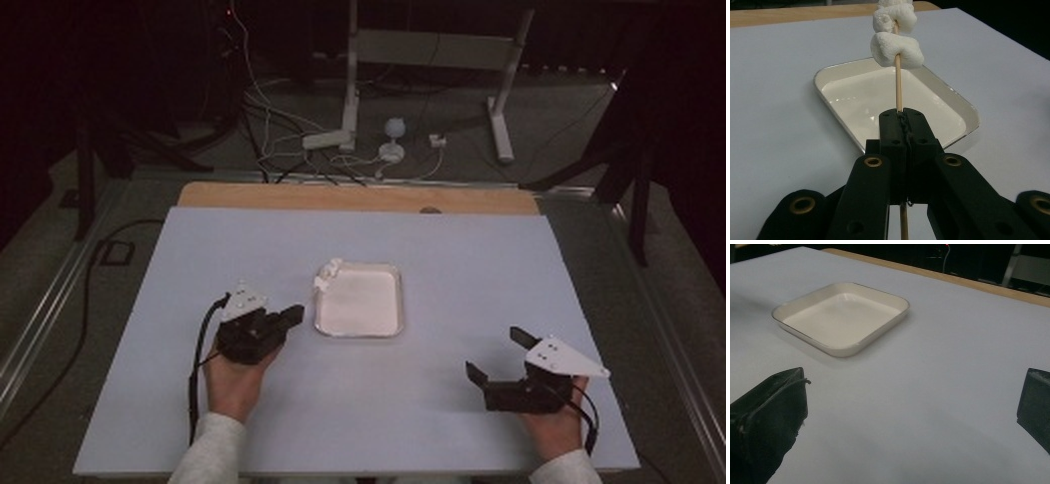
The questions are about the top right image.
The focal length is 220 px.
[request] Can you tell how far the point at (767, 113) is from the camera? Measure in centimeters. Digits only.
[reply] 20.5
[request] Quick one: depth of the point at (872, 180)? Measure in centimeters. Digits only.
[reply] 6.4
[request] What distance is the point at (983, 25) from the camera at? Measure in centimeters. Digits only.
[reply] 53.1
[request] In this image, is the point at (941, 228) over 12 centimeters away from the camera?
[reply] no
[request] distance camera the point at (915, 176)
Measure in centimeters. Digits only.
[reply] 8.1
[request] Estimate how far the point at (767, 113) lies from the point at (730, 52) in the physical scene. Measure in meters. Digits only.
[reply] 0.116
